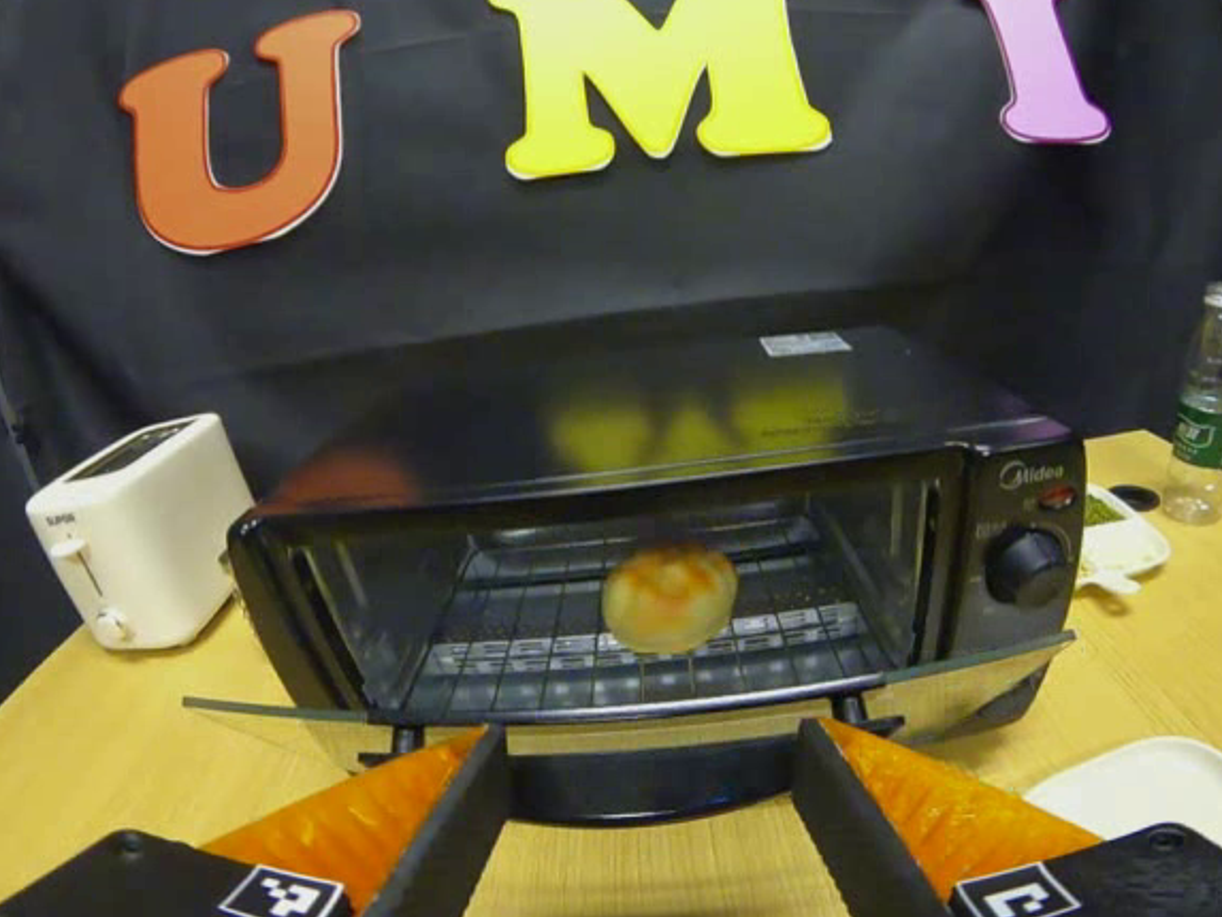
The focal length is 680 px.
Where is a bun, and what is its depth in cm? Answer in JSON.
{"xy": [666, 596], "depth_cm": 30.7}
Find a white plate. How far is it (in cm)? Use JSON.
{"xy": [1150, 783], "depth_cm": 21.8}
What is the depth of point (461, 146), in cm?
59.5
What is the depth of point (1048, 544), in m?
0.22
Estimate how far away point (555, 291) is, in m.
0.65
